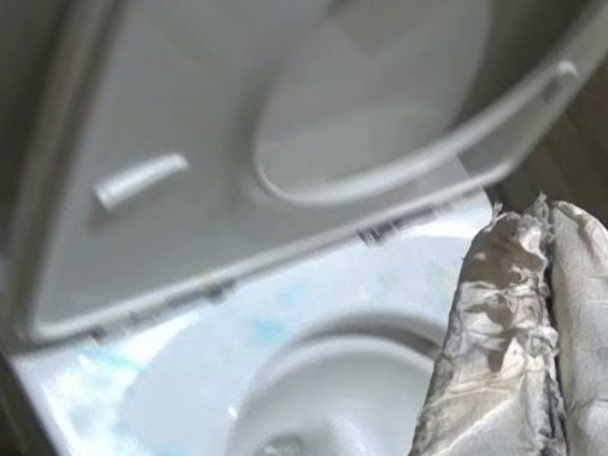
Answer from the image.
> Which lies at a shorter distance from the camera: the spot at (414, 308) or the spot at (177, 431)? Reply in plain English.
The spot at (177, 431) sits closer.
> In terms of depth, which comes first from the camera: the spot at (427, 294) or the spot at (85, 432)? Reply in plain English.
Going with the spot at (85, 432).
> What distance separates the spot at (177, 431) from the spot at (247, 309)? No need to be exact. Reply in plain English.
It's about 0.10 m.
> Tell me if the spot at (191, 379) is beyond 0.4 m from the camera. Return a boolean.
True
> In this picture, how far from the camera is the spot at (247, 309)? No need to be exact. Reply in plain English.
The spot at (247, 309) sits about 0.58 m away.
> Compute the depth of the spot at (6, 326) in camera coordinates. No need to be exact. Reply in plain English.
About 0.50 m from the camera.
